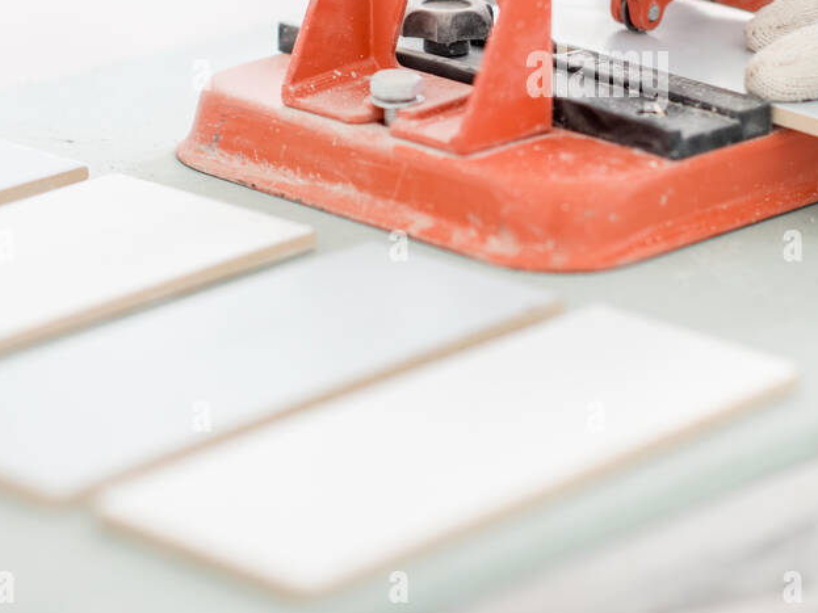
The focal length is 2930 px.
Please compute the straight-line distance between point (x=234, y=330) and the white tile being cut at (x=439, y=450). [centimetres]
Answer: 9.1cm or so.
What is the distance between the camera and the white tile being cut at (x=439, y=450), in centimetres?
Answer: Somewhere near 72.5cm.
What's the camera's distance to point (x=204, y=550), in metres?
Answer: The camera is 0.688m from point (x=204, y=550).
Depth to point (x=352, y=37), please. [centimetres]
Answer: About 91.2cm.
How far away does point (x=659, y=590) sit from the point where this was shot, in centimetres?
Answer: Somewhere near 71.7cm.
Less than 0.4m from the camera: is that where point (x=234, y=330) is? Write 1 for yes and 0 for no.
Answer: 0
